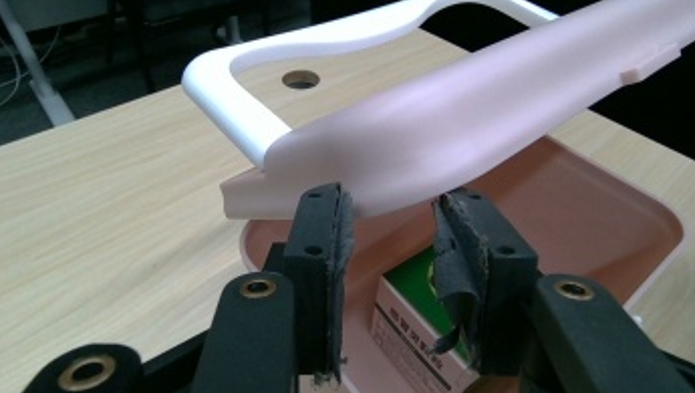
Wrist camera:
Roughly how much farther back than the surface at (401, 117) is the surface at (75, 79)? 61.8 inches
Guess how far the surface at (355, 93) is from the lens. 22.0 inches
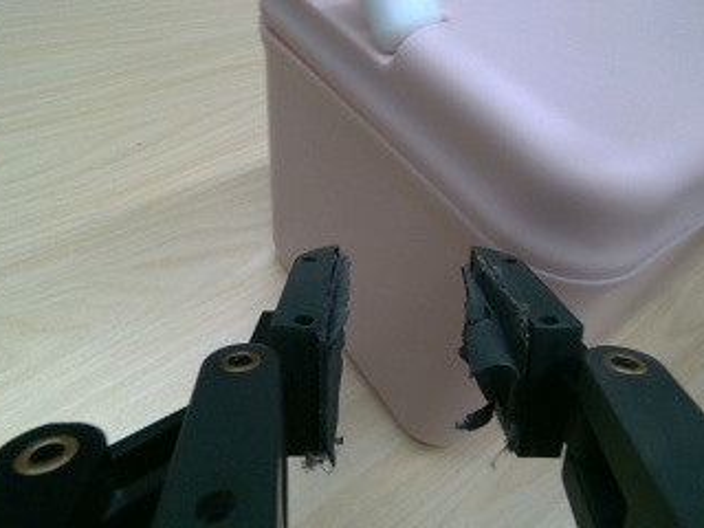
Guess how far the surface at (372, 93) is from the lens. 5.3 inches
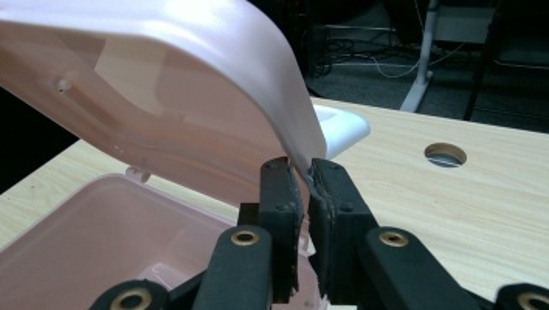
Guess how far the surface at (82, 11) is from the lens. 3.7 inches
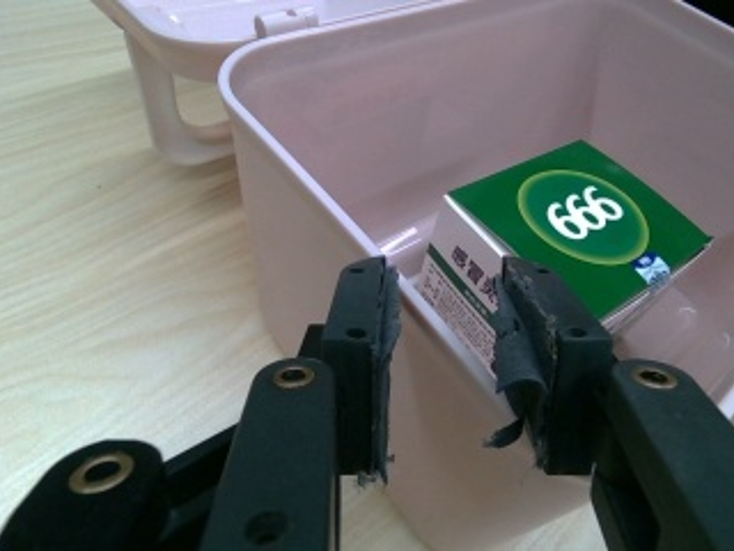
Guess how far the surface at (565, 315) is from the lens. 3.1 inches
